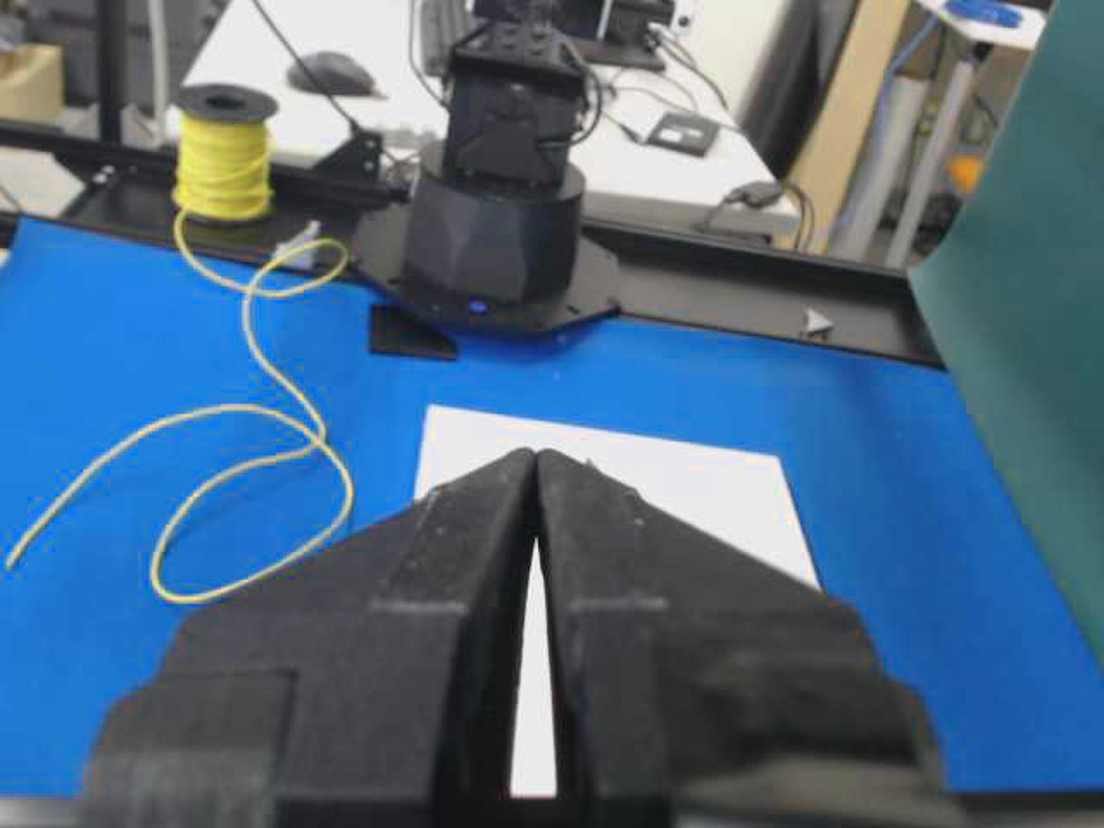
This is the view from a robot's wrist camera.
The physical width of the yellow solder spool comes out to 63 mm.
From one end to the other, the yellow solder spool is roughly 99 mm.
The estimated depth of the yellow solder spool from the camera is 788 mm.
